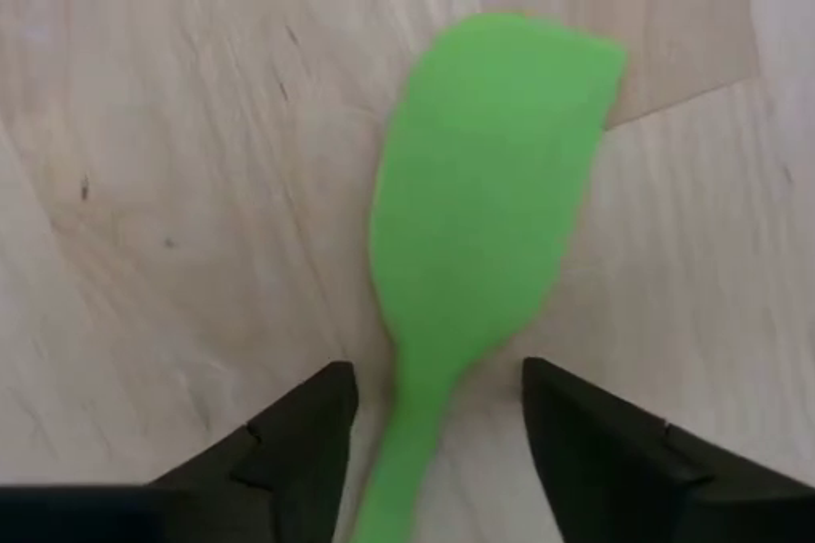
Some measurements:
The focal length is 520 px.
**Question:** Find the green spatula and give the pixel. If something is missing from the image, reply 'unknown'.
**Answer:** (485, 241)

